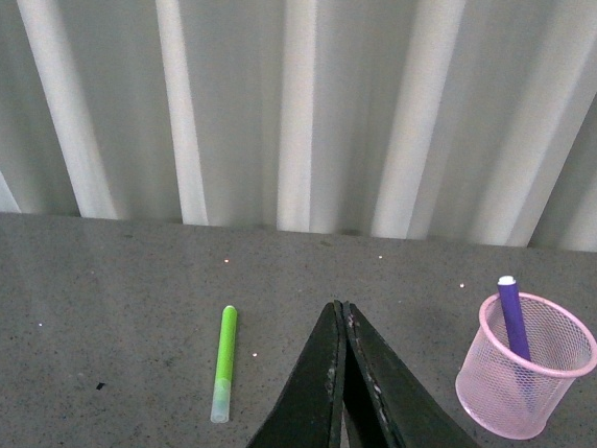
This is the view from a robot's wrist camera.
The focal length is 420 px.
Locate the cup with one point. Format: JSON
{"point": [504, 394]}
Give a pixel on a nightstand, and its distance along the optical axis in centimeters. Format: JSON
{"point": null, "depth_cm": null}
